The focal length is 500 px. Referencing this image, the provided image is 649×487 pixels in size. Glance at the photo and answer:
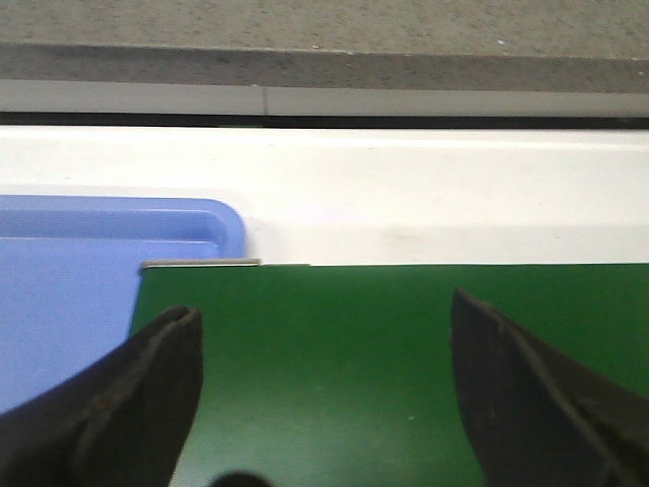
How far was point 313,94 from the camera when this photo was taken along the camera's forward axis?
0.463 m

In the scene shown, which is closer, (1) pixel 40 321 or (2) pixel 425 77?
(1) pixel 40 321

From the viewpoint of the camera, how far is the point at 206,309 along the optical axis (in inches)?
12.24

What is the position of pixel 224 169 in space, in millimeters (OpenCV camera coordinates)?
(-93, -47, 458)

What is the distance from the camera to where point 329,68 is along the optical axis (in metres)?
0.425

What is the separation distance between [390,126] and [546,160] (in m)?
0.151

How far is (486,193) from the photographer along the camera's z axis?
0.453m

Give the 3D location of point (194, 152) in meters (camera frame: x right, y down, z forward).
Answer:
(-0.123, -0.064, 0.469)

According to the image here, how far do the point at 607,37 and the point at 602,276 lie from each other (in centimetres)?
22.9

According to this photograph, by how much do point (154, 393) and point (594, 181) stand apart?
474 mm

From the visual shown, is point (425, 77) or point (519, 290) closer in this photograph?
point (519, 290)

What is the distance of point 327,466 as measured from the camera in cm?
26.7

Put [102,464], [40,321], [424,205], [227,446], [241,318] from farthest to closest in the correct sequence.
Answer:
1. [424,205]
2. [40,321]
3. [241,318]
4. [227,446]
5. [102,464]

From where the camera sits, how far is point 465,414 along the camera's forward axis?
11.1 cm

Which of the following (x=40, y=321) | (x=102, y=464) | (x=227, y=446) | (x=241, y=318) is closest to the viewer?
(x=102, y=464)

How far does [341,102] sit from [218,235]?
178mm

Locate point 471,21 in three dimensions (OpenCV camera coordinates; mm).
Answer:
(128, -174, 439)

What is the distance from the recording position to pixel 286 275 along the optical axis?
32.6 cm

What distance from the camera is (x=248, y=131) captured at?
1.598ft

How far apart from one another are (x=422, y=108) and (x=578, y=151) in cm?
15.6

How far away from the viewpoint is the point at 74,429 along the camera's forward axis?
67mm

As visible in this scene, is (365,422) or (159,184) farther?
(159,184)

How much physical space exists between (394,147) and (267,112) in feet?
0.425
